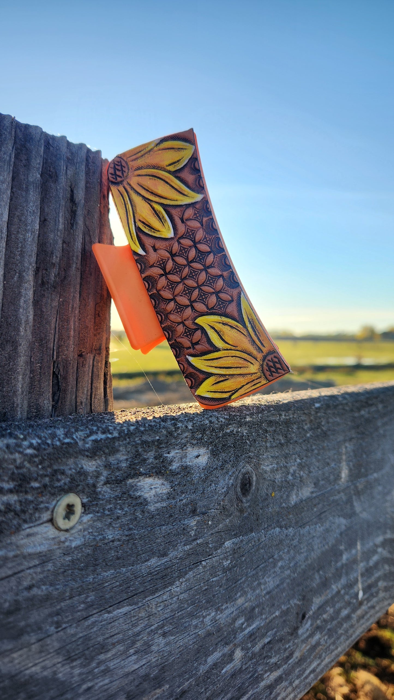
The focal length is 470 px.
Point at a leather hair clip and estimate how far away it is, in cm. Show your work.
Location: (183, 276)
Edge pixels: (133, 150), (234, 400)
Span in the image = √((234 − 133)² + (400 − 150)²) = 270 px
Physical span ≈ 9.5 cm
Distance = focal length × physical span ÷ span in the image = 470 × 9.5 ÷ 270 = 16.5 cm
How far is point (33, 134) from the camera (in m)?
0.153
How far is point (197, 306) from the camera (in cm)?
16.6
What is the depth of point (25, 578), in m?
0.113
